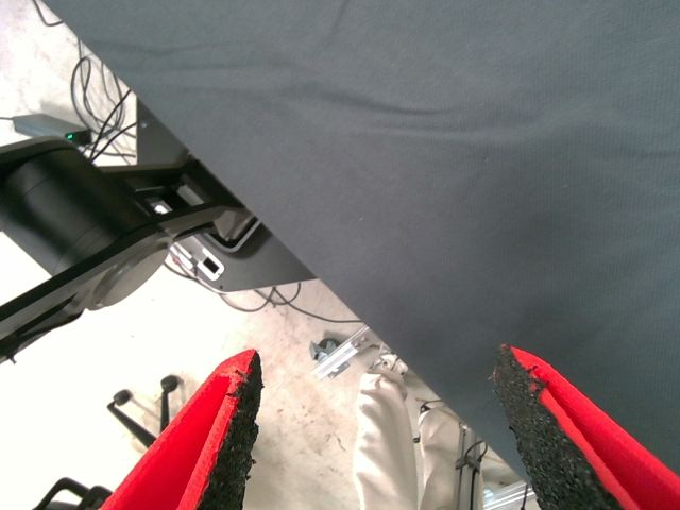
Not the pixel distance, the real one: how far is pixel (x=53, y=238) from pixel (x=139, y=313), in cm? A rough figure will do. about 141 cm
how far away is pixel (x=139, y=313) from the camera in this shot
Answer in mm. about 1704 mm
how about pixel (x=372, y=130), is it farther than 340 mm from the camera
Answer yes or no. no
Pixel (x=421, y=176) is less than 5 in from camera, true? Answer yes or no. no
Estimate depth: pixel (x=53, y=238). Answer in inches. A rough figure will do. about 17 in
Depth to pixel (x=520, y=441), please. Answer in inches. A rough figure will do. about 3 in
